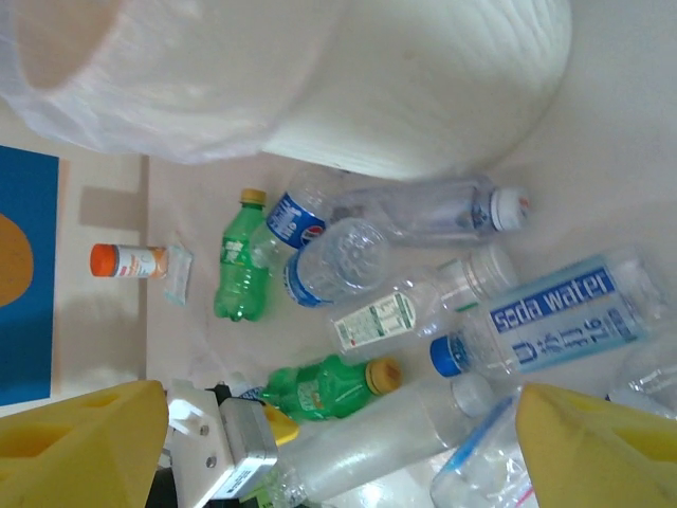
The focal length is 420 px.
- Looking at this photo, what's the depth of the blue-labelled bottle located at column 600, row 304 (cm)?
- 25 cm
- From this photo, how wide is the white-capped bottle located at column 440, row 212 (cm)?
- 5 cm
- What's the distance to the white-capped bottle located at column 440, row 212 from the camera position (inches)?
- 13 in
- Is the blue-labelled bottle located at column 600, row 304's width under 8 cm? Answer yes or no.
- yes
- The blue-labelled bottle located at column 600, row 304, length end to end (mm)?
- 157 mm
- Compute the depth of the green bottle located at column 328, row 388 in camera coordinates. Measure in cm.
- 38 cm
